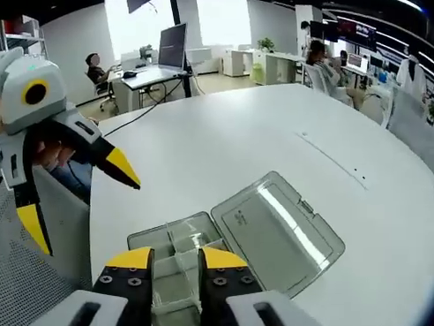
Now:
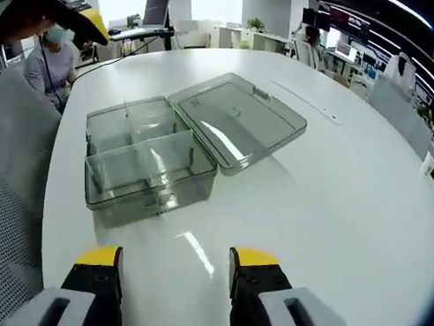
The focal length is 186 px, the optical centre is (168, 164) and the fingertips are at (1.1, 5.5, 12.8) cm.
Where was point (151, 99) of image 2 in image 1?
[193, 215]
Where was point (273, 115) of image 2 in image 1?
[315, 235]
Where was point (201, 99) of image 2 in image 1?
[245, 210]
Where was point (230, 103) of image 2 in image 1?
[276, 215]
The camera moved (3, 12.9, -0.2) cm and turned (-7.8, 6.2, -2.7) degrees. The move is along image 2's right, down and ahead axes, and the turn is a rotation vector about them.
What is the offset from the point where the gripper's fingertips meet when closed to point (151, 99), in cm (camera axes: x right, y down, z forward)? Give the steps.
In image 1: (193, 215)
Lens distortion: small
Corrected for the turn = (193, 215) rotated by (7.8, -6.2, 2.7) degrees = (171, 189)
Disparity in y = 189 − 99 = 90 px
Pixels from centre = 189 − 164 = 25 px
Depth = (focal length × move down − pixels from centre × move ahead) ÷ disparity = (186 × 12.9 − 25 × (-0.2)) ÷ 90 = (2399.4 − (-5)) ÷ 90 = 2404.4 ÷ 90 = 26.7 cm
Right of the camera ≈ -2.7 cm
Down from the camera ≈ -9.8 cm
From the fingertips = (right, down, depth) − fingertips = (-2.7, -9.8, 26.7) − (1.1, 5.5, 12.8) = (-3.8, -15.3, 13.9) cm
Would the fingertips close on that exact spot? no
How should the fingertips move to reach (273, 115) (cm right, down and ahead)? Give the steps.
In image 1: (315, 235)
Lens distortion: too large to triangulate
Depth by eye ≈ 19.1 cm
Right of the camera ≈ 12.5 cm
Down from the camera ≈ -5.9 cm
From the fingertips = (right, down, depth) − fingertips = (12.5, -5.9, 19.1) − (1.1, 5.5, 12.8) = (11.4, -11.4, 6.3) cm
Would the fingertips close on that exact spot? no
